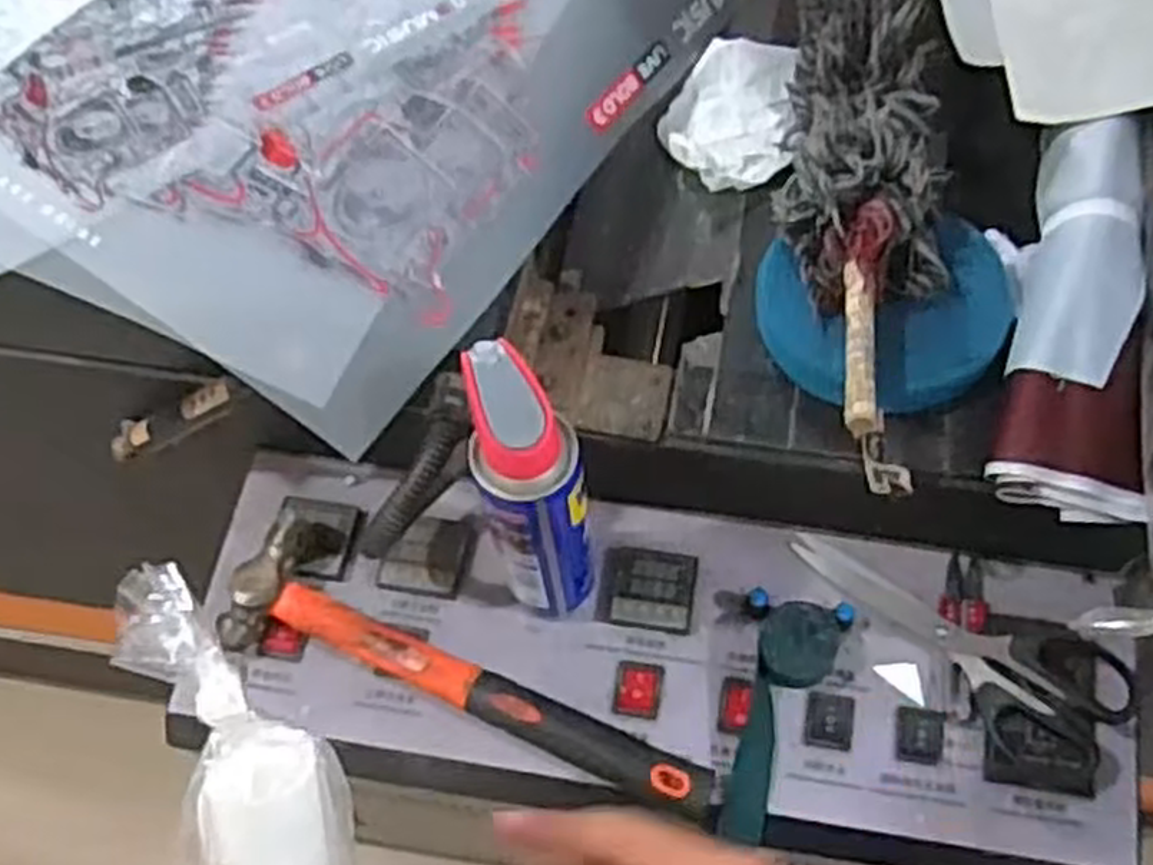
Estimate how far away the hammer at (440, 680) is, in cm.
61.1
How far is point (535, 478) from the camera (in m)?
0.536
